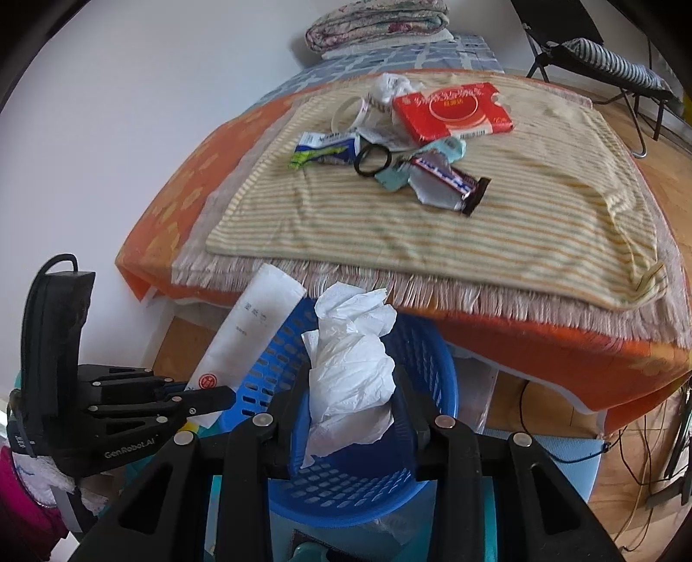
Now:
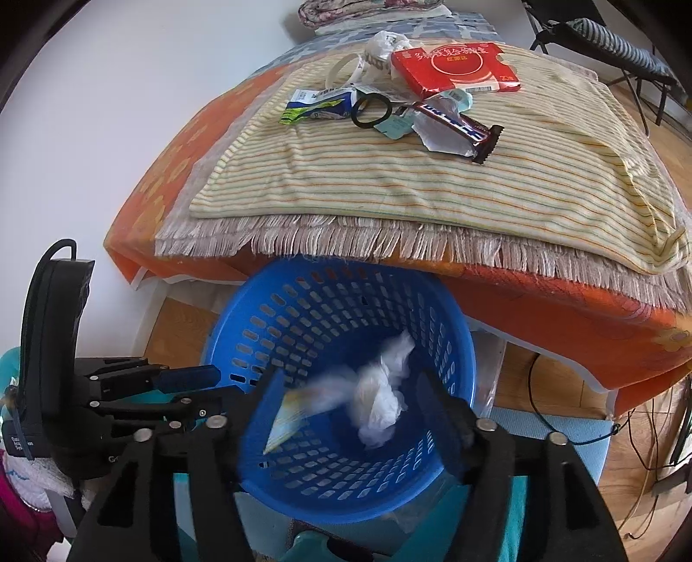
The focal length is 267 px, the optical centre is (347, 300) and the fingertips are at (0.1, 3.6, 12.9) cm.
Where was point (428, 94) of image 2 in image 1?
[425, 143]
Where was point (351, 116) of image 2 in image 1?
[354, 164]
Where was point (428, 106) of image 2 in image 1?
[423, 161]
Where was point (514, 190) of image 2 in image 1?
[496, 241]
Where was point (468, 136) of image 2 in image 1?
[457, 190]
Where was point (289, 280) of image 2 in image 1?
[298, 314]
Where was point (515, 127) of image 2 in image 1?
[504, 174]
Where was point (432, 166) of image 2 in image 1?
[424, 218]
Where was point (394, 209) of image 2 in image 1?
[389, 261]
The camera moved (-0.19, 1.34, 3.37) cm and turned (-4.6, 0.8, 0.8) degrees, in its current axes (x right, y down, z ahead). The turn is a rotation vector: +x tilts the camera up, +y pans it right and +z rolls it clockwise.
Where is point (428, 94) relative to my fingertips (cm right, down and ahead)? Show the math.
Match in image 1: (425, 143)
Lens distortion: too large to triangulate
Estimated depth ≈ 19.9 cm
Right of the camera ≈ 8.1 cm
Down from the camera ≈ -20.7 cm
From the fingertips = (right, down, depth) − fingertips = (8.1, -20.7, 19.9) − (0.1, 3.6, 12.9) = (8.0, -24.3, 7.0) cm
Would the fingertips close on that exact spot? no
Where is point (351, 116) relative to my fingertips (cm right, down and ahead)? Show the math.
Match in image 1: (354, 164)
Lens distortion: too large to triangulate
Estimated depth ≈ 20.9 cm
Right of the camera ≈ 0.4 cm
Down from the camera ≈ -17.5 cm
From the fingertips = (right, down, depth) − fingertips = (0.4, -17.5, 20.9) − (0.1, 3.6, 12.9) = (0.3, -21.1, 8.0) cm
Would the fingertips close on that exact spot? no
